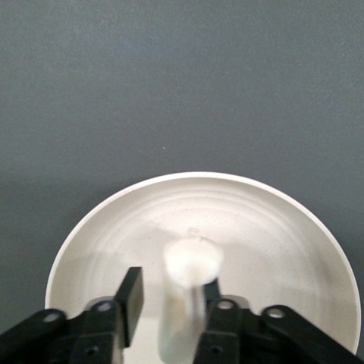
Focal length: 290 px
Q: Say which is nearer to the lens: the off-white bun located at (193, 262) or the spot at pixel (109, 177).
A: the off-white bun located at (193, 262)
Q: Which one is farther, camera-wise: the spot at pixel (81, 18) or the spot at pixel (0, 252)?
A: the spot at pixel (0, 252)
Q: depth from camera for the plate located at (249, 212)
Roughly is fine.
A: 18 cm
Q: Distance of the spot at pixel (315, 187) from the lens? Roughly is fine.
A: 18 cm
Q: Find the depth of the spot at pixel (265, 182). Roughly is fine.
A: 19 cm
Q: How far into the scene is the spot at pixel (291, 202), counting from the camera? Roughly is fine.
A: 17 cm
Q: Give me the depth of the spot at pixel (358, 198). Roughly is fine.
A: 18 cm
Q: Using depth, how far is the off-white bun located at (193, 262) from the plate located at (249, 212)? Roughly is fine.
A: 5 cm
